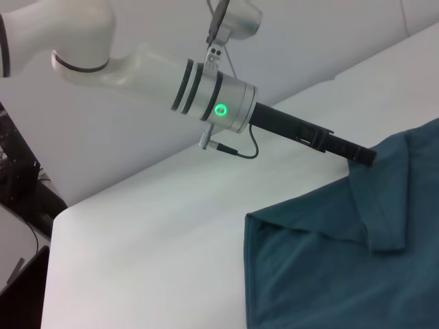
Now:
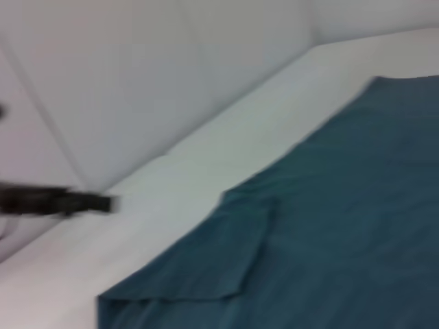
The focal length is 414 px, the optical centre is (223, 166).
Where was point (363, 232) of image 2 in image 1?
out of view
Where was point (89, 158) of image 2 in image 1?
[244, 73]
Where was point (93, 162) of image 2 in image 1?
[247, 78]
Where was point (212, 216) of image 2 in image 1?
[387, 151]
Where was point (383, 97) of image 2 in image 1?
out of view
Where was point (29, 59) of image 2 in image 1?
out of view
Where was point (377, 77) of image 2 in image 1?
out of view
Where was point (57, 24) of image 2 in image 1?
out of view
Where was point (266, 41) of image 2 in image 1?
out of view
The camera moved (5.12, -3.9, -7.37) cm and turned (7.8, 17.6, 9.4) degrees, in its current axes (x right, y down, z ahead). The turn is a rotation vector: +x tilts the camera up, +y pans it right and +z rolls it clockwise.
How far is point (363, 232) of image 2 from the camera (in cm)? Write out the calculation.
Same point in image 1: out of view, so can't triangulate
Depth ≈ 46.1 cm
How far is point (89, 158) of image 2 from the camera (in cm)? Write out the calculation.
Same point in image 1: (244, 73)
Lens distortion: small
With the camera's turn undone = (244, 73) rotated by (-7.8, -17.6, -9.4) degrees = (104, 137)
Shift in y = 137 − 158 = -21 px
Pixels from centre = 137 − 166 = -29 px
Depth = (focal length × move down − pixels from centre × move ahead) ÷ shift = (414 × (-3.9) − (-29) × (-7.37)) ÷ (-21) = (-1614.6 − 213.73) ÷ (-21) = -1828.33 ÷ (-21) = 87.1 cm
